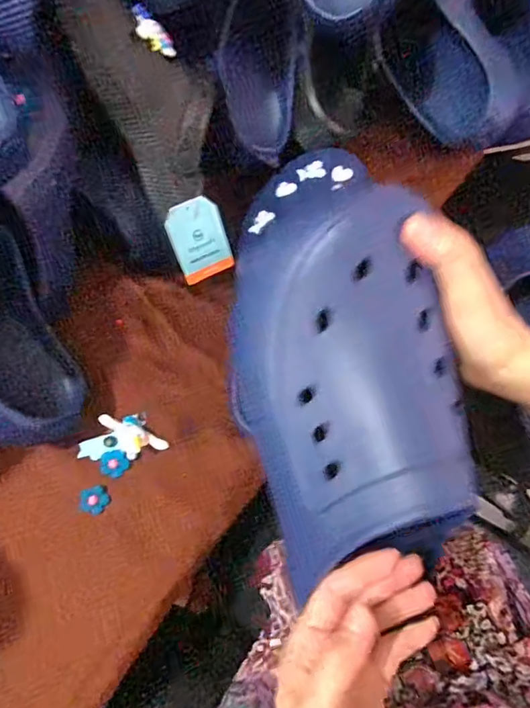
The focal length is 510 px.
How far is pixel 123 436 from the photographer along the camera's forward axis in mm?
460

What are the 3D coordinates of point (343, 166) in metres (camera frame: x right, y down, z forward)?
(0.078, -0.186, 0.504)

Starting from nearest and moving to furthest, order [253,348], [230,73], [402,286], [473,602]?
[402,286] → [253,348] → [473,602] → [230,73]

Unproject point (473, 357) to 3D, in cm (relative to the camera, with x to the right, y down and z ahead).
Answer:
(11.9, 0.2, 29.0)

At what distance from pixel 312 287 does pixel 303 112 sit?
34.0cm

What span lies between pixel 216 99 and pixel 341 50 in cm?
18.9

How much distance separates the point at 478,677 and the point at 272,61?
0.554 m

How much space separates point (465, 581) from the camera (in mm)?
445

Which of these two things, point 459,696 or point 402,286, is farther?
point 459,696

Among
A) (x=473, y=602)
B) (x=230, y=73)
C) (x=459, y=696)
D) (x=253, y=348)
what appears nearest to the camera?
(x=253, y=348)

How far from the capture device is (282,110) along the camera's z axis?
52.6 cm

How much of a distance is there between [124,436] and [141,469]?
35 mm

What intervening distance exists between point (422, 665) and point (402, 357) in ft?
0.877

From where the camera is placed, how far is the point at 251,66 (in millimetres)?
489

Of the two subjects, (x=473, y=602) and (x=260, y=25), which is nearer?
(x=473, y=602)

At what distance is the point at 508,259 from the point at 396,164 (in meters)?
0.281

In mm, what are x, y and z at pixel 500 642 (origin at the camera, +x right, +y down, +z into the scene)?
(184, 225, 396)

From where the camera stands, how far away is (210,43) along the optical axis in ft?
1.482

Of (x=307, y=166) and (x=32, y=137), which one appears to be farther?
(x=307, y=166)

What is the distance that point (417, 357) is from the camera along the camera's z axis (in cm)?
27.2

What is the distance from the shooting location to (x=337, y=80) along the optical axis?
0.579 metres

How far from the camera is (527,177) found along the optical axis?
776mm

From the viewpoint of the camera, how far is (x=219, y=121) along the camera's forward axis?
0.481 m
